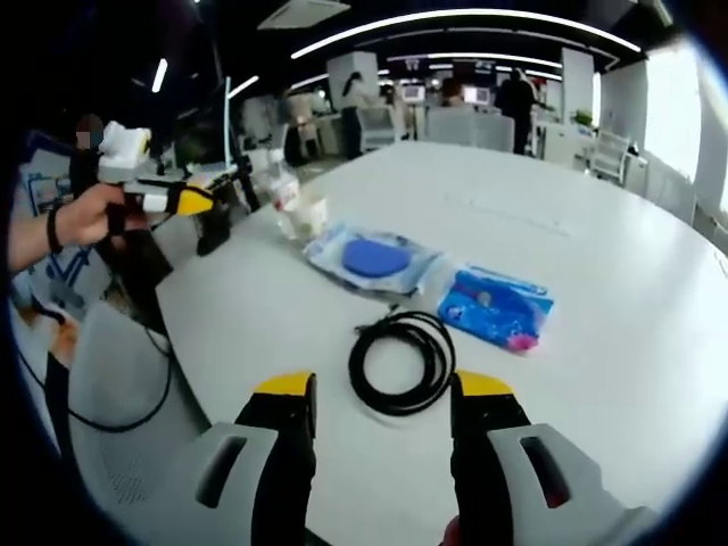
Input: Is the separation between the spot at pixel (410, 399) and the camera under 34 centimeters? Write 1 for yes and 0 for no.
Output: 1
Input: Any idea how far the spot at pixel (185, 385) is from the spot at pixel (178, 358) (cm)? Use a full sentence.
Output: The straight-line distance between the spot at pixel (185, 385) and the spot at pixel (178, 358) is 5 centimeters.
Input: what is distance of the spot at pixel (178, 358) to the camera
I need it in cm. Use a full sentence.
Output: Along the camera's viewing axis, the spot at pixel (178, 358) is 25 centimeters out.
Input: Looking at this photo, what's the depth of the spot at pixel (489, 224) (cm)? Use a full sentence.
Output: The scene depth at the spot at pixel (489, 224) is 42 centimeters.
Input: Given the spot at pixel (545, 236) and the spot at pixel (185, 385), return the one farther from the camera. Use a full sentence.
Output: Out of the spot at pixel (545, 236) and the spot at pixel (185, 385), the one further from the camera is the spot at pixel (545, 236).
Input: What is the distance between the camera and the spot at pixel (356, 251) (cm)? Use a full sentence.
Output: The range from the camera to the spot at pixel (356, 251) is 38 centimeters.
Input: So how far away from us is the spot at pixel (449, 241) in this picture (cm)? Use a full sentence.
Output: The camera sees the spot at pixel (449, 241) at a depth of 39 centimeters.
